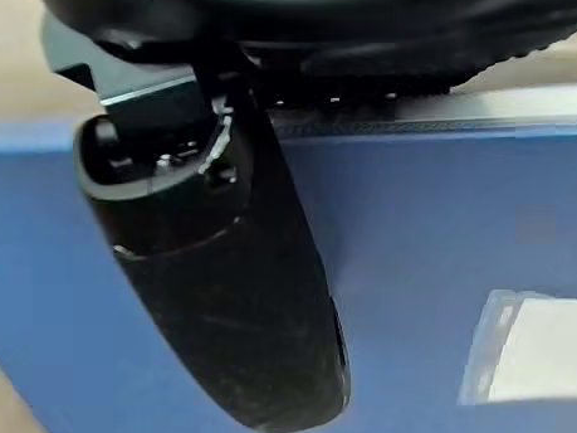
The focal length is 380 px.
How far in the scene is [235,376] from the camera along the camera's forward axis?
0.270 feet

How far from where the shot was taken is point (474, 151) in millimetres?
88

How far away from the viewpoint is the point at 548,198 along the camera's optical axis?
0.097m

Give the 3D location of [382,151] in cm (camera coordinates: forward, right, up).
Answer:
(8.9, 2.3, 1.6)

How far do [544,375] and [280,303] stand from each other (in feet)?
0.453

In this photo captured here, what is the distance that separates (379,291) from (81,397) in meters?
0.121

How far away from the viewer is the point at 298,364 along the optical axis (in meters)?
0.082

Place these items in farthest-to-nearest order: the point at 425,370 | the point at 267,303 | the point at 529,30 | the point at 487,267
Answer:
the point at 425,370
the point at 487,267
the point at 267,303
the point at 529,30

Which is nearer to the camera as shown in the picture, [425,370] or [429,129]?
[429,129]

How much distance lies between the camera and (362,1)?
1.83 inches

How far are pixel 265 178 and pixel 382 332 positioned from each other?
0.297ft

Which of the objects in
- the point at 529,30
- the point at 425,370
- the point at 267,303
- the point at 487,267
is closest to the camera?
the point at 529,30

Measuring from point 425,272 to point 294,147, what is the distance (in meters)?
0.059

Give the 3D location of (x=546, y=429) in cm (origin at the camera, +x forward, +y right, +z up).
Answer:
(17.7, 12.1, -10.0)

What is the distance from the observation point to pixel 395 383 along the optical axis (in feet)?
0.492

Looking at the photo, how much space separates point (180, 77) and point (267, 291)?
0.039 m

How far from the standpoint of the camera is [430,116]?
0.290 ft

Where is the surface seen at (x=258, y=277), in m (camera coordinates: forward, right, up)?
(0.068, -0.005, -0.011)

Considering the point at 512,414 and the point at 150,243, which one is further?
the point at 512,414

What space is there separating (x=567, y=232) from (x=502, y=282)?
0.079 ft

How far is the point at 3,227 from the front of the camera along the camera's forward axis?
10.8 cm

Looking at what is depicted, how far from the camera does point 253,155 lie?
61 millimetres

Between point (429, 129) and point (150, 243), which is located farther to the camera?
point (429, 129)
